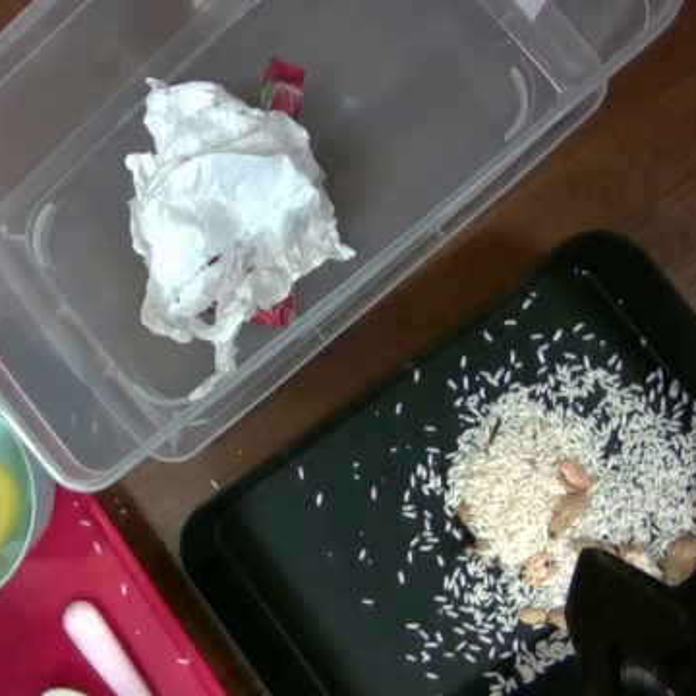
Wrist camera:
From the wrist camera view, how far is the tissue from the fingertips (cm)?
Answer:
Roughly 24.2 cm
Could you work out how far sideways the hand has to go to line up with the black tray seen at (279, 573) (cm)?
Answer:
Right: 0.6 cm
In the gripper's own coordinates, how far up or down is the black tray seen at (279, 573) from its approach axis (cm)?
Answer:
Down: 19.0 cm
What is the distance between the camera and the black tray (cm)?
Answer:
Roughly 35.0 cm
